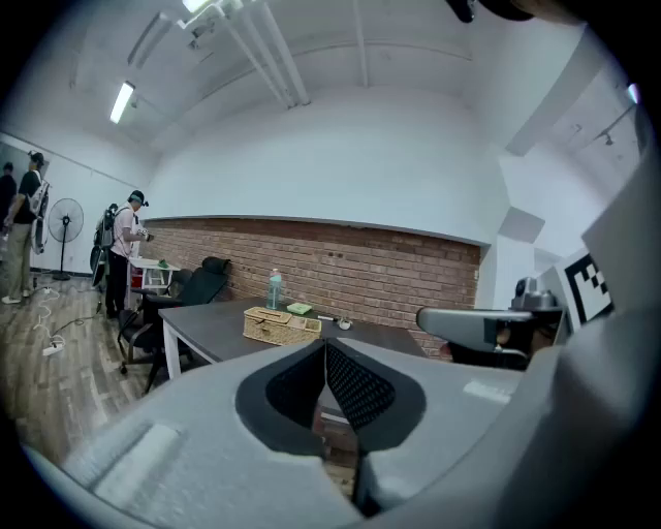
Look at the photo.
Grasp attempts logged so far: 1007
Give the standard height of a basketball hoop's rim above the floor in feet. 10 feet
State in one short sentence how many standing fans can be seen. There is one standing fan.
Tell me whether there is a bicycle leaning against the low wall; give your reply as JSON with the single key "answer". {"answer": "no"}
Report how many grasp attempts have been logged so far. 1007 grasp attempts
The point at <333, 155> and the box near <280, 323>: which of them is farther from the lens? point at <333, 155>
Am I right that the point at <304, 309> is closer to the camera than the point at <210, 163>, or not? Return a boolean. true
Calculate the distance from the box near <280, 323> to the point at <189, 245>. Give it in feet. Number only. 6.6
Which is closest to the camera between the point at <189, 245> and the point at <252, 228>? point at <252, 228>
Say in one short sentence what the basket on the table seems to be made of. It seems to be made of woven wicker or a similar straw-like material.
